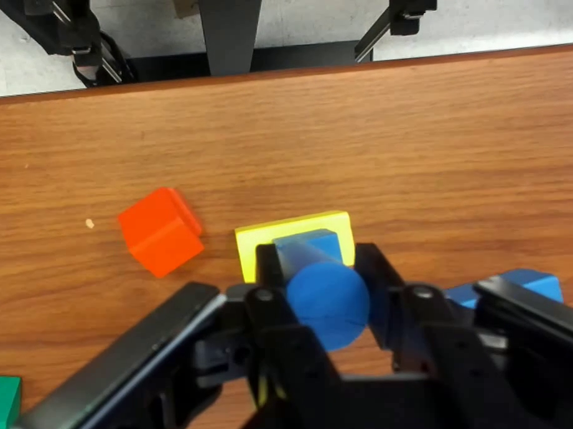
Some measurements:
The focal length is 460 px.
To fit around the square block at (160, 226), the fingers should spread 3.8cm.
The direct distance between the yellow rectangular block at (260, 232) and the square block at (160, 226) works out to 5.4cm.
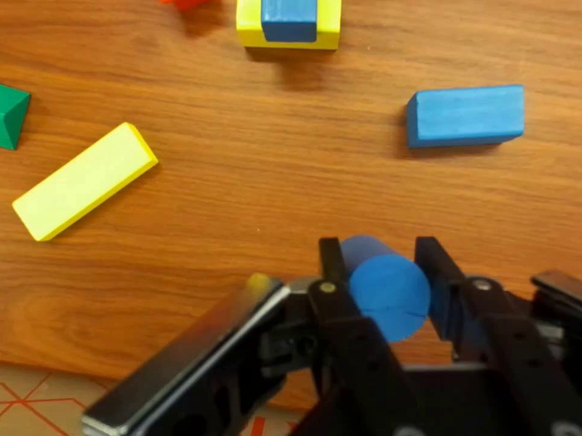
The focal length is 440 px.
To fit around the yellow rectangular block at (118, 158), the fingers should spread 3.2cm.
The direct distance between the smooth blue cylindrical block at (388, 280) and the blue square block at (463, 115) works out to 15.3cm.
